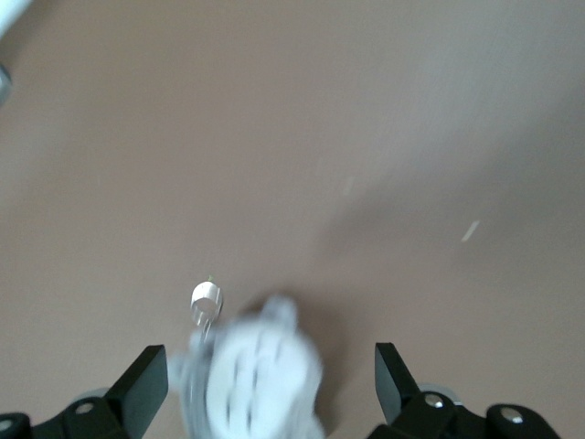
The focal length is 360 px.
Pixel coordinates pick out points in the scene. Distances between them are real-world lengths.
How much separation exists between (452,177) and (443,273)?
0.210 ft

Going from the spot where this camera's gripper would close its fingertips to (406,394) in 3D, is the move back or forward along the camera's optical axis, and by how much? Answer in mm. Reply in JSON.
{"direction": "back", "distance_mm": 51}

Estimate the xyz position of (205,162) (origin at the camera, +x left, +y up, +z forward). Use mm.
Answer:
(67, 44, 266)

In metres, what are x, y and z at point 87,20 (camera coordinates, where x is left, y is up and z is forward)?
(0.168, 0.162, 0.283)

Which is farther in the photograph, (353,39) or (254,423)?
(353,39)

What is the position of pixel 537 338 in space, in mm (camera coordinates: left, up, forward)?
(-156, -75, 224)

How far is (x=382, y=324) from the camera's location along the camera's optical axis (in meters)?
0.243

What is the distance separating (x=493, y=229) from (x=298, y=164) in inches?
5.37

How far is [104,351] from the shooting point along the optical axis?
28.4cm

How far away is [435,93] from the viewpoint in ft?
0.768

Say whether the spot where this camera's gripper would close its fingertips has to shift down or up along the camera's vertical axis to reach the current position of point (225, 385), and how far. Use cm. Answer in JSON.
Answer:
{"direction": "down", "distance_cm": 4.2}

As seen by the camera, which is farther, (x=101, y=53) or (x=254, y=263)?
(x=101, y=53)

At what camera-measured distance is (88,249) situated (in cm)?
28.6

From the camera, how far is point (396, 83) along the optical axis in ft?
0.783

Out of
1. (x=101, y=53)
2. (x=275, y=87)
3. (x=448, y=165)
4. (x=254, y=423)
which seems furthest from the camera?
(x=101, y=53)

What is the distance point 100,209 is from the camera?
28.3cm

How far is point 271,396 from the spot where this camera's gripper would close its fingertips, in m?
0.066

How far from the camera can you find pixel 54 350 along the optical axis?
0.294m

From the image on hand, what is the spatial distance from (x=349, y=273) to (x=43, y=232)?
0.836 ft

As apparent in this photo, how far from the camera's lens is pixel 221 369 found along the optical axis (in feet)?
0.724

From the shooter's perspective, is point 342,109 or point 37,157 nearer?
point 342,109

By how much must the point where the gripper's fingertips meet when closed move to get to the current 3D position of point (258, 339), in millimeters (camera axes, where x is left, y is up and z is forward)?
(12, -16, 60)

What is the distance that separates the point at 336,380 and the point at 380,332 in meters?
0.047

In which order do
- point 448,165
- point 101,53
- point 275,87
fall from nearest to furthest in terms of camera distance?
point 448,165
point 275,87
point 101,53

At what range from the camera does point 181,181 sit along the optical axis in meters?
0.270

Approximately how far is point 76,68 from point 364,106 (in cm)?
23.5

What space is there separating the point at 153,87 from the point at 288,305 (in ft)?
0.645
